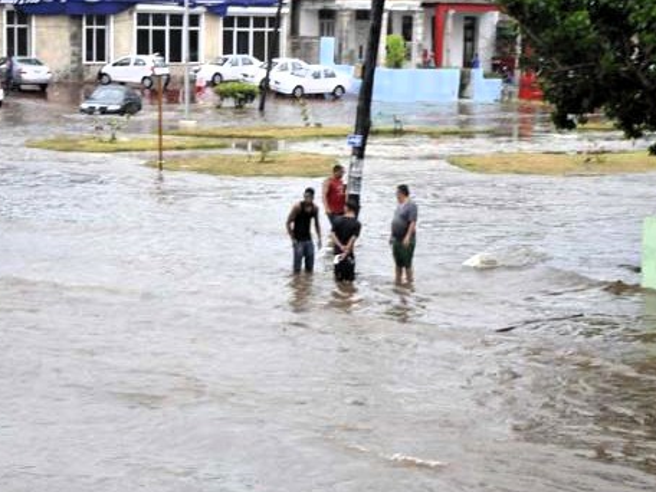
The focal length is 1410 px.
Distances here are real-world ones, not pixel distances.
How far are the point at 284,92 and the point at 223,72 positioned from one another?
3.10 m

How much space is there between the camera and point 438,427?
1300cm

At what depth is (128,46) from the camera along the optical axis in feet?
220

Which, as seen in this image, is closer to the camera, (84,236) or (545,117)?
(84,236)

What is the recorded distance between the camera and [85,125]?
4630cm

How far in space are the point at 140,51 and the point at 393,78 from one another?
1271 cm

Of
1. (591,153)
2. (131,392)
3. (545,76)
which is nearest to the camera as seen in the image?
(131,392)

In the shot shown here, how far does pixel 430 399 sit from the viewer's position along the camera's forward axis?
1413 cm

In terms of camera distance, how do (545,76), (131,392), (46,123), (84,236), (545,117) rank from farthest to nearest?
(545,117), (46,123), (84,236), (545,76), (131,392)

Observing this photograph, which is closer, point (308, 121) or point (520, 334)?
point (520, 334)

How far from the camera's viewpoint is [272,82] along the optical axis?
6216 cm

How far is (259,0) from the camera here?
230 feet

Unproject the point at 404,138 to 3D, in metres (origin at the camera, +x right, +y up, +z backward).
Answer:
(2.45, 3.42, -45.07)

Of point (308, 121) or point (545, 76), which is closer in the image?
point (545, 76)

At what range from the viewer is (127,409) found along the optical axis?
531 inches

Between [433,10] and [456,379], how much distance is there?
193 feet

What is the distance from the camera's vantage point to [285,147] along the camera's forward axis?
40.3m

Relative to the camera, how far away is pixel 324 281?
2068 centimetres

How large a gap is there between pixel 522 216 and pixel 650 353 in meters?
11.8

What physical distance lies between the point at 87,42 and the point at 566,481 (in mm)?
57422

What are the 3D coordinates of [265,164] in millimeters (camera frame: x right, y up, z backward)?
(-1559, 2025, -35042)

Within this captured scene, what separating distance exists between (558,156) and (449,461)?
28.9m

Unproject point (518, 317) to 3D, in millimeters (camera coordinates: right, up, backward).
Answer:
(2491, -932, -18516)
